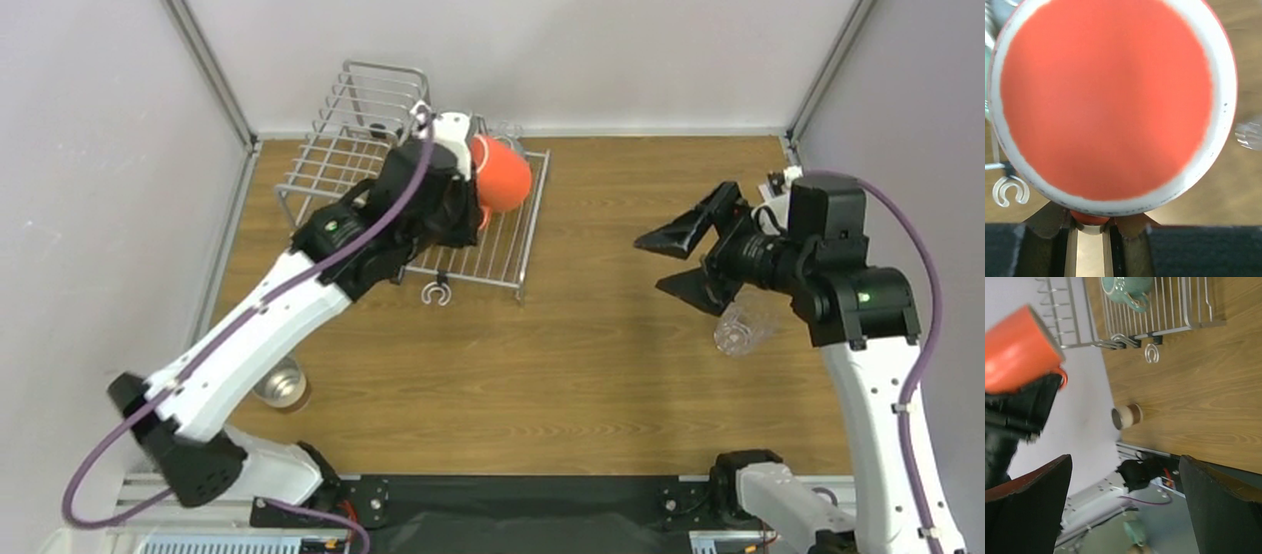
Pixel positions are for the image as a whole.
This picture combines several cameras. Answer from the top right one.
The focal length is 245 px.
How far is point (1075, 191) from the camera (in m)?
0.08
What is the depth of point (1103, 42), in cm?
8.2
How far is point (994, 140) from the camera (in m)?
0.43
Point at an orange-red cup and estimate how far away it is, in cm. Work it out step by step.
Pixel: (1111, 100)
Edge pixels: (989, 112), (1234, 112)
Size in the image = 1234 − 989 = 245 px
Actual size ≈ 8.3 cm
Depth = focal length × actual size ÷ size in the image = 245 × 8.3 ÷ 245 = 8.3 cm
